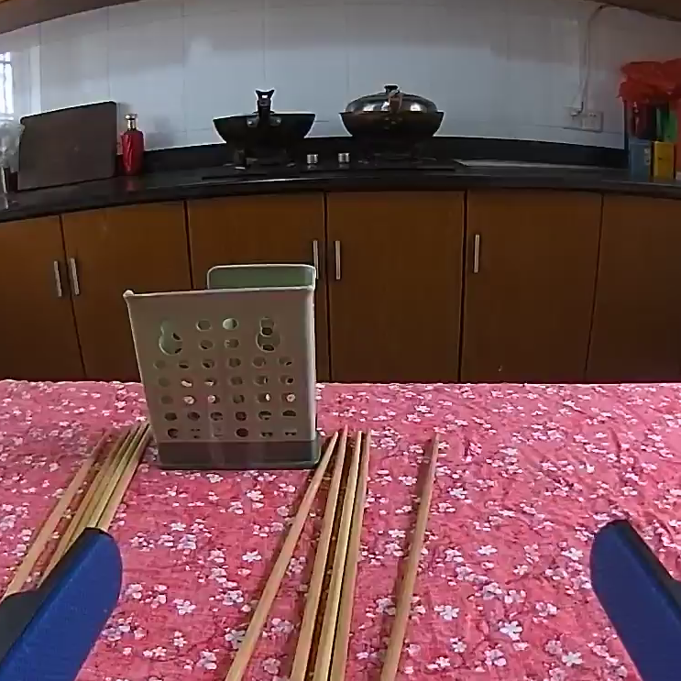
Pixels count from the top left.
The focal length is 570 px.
Question: Is the breadth of the pale perforated utensil holder smaller than 6 centimetres? (Y/N)
Answer: N

Question: How far does the camera sit from the wooden chopstick at (304, 506)? Measure in cm. A rough figure will do.
Answer: 37 centimetres

Question: What distance separates the pale perforated utensil holder from the camera? Measure in cm. A rough figure will do.
Answer: 38 centimetres

